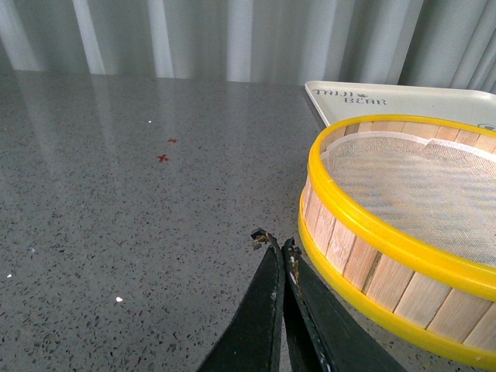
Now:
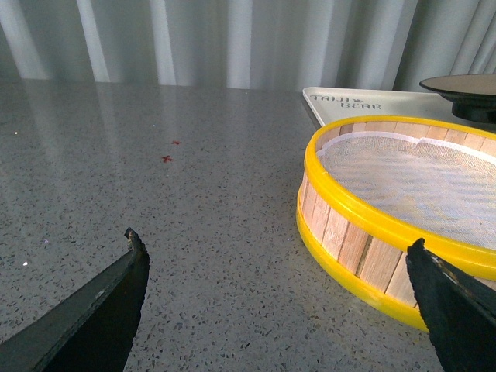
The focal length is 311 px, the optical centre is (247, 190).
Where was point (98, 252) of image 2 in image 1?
[88, 262]
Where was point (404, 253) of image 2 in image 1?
[417, 273]
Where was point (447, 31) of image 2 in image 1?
[456, 23]
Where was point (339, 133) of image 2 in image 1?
[344, 134]
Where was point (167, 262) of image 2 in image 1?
[160, 274]
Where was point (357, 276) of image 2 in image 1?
[364, 292]
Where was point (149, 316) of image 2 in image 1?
[141, 336]
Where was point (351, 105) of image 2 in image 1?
[355, 100]
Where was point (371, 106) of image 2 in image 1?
[376, 101]
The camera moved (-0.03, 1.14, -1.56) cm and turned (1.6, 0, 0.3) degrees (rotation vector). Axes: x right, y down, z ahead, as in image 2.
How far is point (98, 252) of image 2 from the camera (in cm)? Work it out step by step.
Same point in image 1: (88, 262)
Lens distortion: small
Without the rotation = (88, 262) rotated by (-1.6, 0, -0.3) degrees = (87, 272)
Disparity in y = 272 - 252 = 20 px
Pixels from centre = 272 - 190 = 82 px
Depth = (focal length * move down - pixels from centre * move ahead) / disparity = (311 * 1.14 - 82 * (-1.56)) / 20 = (354.54 - (-127.92)) / 20 = 482.46 / 20 = 24.1 cm
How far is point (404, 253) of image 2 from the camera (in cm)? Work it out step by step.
Same point in image 1: (417, 273)
Lens distortion: small
Without the rotation = (417, 273) rotated by (-1.6, 0, -0.3) degrees = (419, 281)
Disparity in y = 281 - 253 = 28 px
Pixels from centre = 281 - 190 = 91 px
Depth = (focal length * move down - pixels from centre * move ahead) / disparity = (311 * 1.14 - 91 * (-1.56)) / 28 = (354.54 - (-141.96)) / 28 = 496.5 / 28 = 17.7 cm
